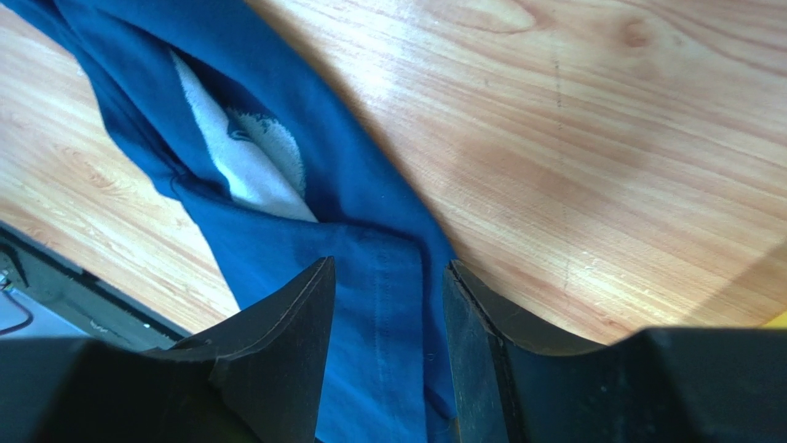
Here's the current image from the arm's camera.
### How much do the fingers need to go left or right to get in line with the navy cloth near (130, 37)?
left: 4.8 in

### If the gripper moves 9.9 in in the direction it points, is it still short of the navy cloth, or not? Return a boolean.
false

